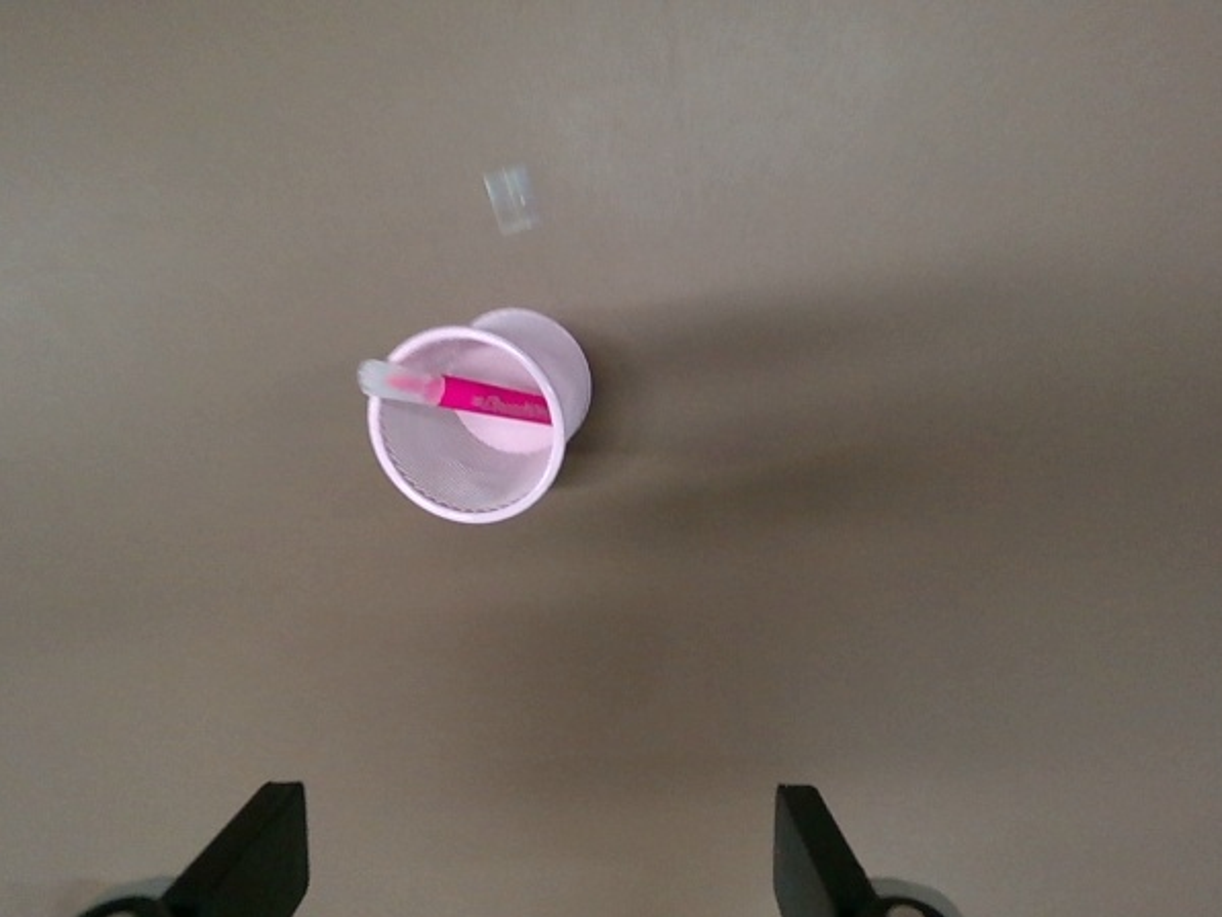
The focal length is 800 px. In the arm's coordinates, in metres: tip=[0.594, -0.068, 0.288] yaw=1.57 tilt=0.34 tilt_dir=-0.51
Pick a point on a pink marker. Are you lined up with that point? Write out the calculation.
Pink marker: at (390, 380)
Going straight down, the gripper lands at: (665, 417)
Gap right in the picture: about -0.107 m
Gap up in the picture: about 0.043 m
Picture right, in the arm's axes = (cos(yaw), sin(yaw)) = (cos(1.57), sin(1.57)) = (0.001, 1.000)
Picture up, in the arm's axes = (-sin(yaw), cos(yaw)) = (-1.000, 0.001)
Move = gap right * picture right + gap up * picture up = -0.107 * (0.001, 1.000) + 0.043 * (-1.000, 0.001) = (-0.043, -0.107) m
Target = tip + move = (0.594, -0.068) + (-0.043, -0.107) = (0.551, -0.175) m
Length of the move = sqrt((-0.043)^2 + (-0.107)^2) = 0.115 m
Lined up (within 0.02 m)? 0.115 >= 0.02, so no
